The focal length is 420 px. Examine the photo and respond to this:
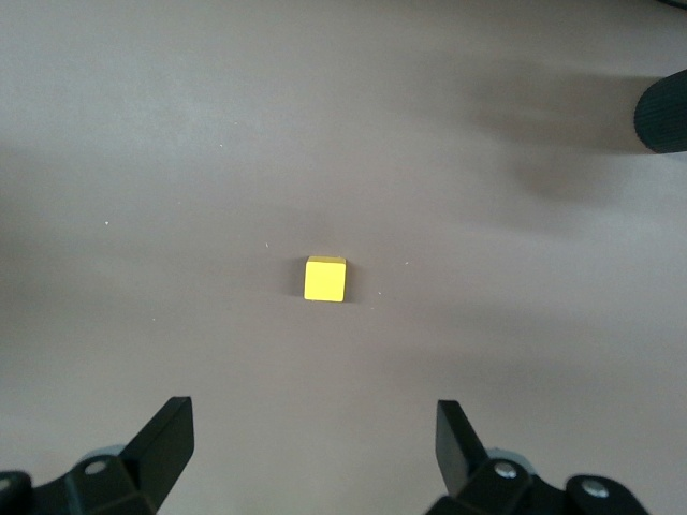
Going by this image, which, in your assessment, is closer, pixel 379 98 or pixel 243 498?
pixel 379 98

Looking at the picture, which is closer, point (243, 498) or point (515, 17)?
point (515, 17)

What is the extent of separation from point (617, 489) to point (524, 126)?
0.524 meters

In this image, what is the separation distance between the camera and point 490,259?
565mm

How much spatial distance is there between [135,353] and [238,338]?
153mm

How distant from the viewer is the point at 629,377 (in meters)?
0.589

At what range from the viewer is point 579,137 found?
0.538m

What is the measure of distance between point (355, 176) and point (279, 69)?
6.60 inches

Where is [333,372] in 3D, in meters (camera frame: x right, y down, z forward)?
(-0.019, 0.163, 0.595)

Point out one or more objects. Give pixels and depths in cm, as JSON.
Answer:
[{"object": "block", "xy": [324, 279], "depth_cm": 52.0}]

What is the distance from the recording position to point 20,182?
0.559 m

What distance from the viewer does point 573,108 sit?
1.746ft

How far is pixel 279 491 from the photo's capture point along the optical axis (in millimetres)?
628

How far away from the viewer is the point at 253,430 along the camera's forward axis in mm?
612

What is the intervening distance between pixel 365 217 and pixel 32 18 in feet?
1.621

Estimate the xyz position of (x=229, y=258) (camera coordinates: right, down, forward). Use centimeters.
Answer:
(-16.1, -0.2, 57.1)

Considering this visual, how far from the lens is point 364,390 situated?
599mm
